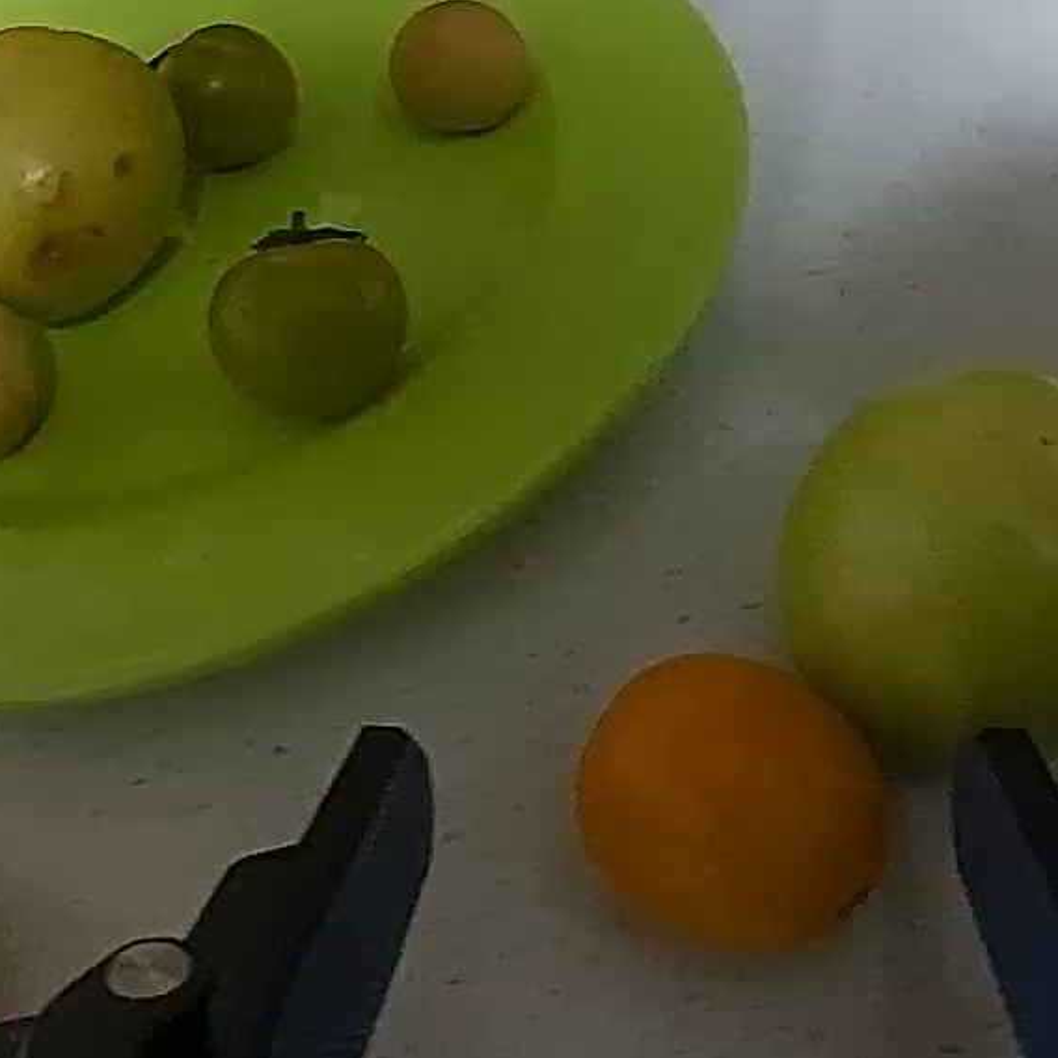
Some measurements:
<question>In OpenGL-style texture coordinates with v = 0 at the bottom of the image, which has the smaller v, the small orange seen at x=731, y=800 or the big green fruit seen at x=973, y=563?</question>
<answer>The small orange.</answer>
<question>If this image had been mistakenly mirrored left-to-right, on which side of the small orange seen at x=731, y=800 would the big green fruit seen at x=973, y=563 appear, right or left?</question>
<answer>Left.</answer>
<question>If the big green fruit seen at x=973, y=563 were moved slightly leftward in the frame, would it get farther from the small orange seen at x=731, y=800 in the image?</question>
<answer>No.</answer>
